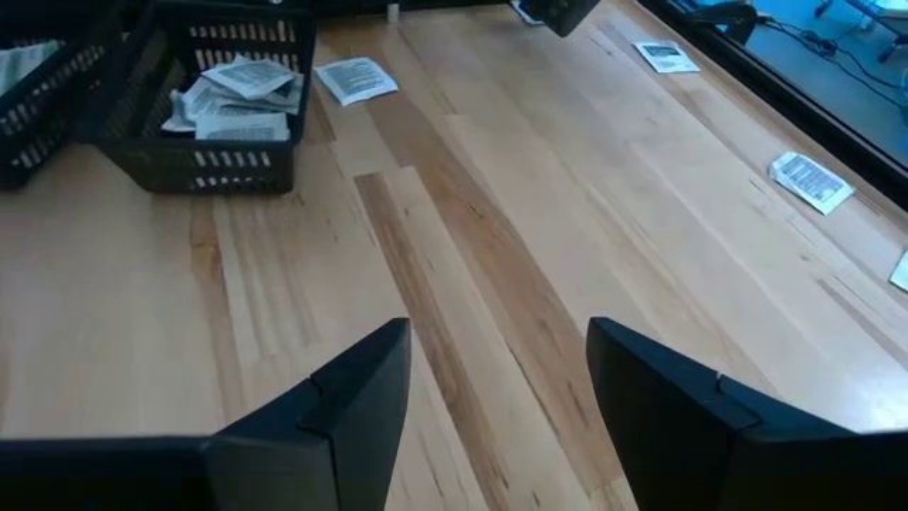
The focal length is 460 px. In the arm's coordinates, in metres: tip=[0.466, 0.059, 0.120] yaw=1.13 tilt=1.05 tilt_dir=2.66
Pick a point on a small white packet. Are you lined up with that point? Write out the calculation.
Small white packet: pixel (809, 179)
Going straight down, the gripper lands at: (469, 476)
Offset right in the picture ≈ 0.282 m
Offset up in the picture ≈ 0.232 m
Picture right, in the arm's axes = (cos(yaw), sin(yaw)) = (cos(1.13), sin(1.13)) = (0.427, 0.904)
Picture up, in the arm's axes = (-sin(yaw), cos(yaw)) = (-0.904, 0.427)
Move = offset right × picture right + offset up × picture up = 0.282 × (0.427, 0.904) + 0.232 × (-0.904, 0.427) = (-0.089, 0.354) m
New position = tip + move = (0.466, 0.059) + (-0.089, 0.354) = (0.377, 0.413) m
Length of the move = √((-0.089)² + 0.354²) = 0.365 m
Lined up (within 0.02 m)? 0.365 ≥ 0.02, so no
